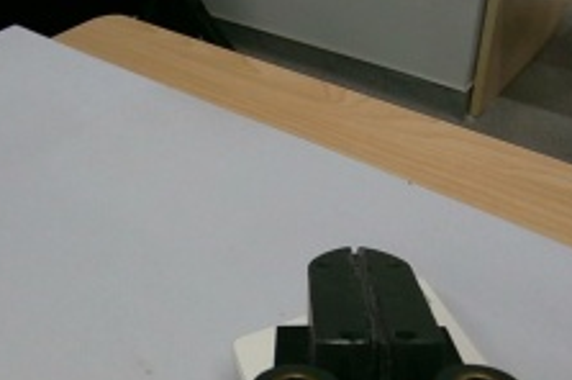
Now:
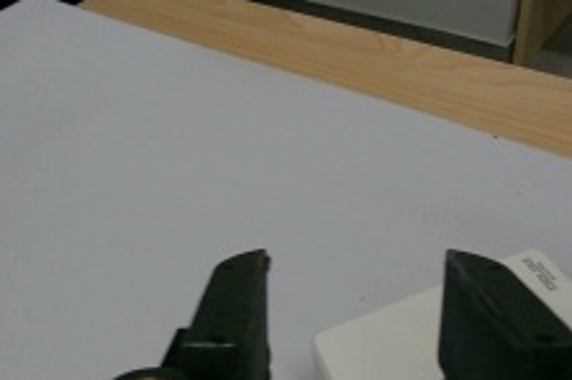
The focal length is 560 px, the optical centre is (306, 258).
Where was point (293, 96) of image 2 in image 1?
[242, 137]
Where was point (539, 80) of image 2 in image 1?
[459, 135]
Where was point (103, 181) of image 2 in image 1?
[67, 203]
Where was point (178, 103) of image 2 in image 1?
[140, 137]
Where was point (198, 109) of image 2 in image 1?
[158, 143]
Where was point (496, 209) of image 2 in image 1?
[402, 244]
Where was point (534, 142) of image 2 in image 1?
[447, 189]
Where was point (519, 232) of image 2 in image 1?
[418, 265]
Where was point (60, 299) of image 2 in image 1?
[21, 305]
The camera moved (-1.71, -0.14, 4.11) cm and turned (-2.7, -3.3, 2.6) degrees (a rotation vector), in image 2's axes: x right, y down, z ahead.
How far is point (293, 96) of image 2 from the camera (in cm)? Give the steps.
In image 1: (242, 137)
Lens distortion: small
Without the rotation = (242, 137) rotated by (2.7, 3.3, -2.6) degrees = (268, 112)
Disparity in x = 268 - 293 = -25 px
Pixels from centre = 268 - 306 = -38 px
Depth = (focal length * move right - pixels from centre * move ahead) / disparity = (560 * (-1.71) - (-38) * 4.11) / (-25) = (-957.6 - (-156.18)) / (-25) = -801.42 / (-25) = 32.1 cm
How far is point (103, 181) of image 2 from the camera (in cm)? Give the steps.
In image 1: (67, 203)
Lens distortion: small
Without the rotation = (67, 203) rotated by (2.7, 3.3, -2.6) degrees = (100, 188)
Disparity in y = 188 - 181 = 7 px, too small to triangulate
Depth: about 28.4 cm
